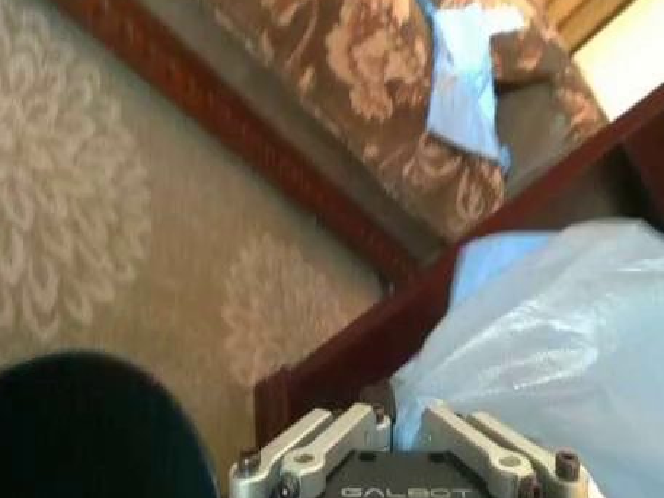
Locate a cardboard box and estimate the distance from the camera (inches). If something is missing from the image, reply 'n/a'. n/a
Find the bin and give the pixel. If something is missing from the image, reply 'n/a'. [56, 469]
Say the depth of the spot at [236, 345]. Roughly is fine. 34 inches
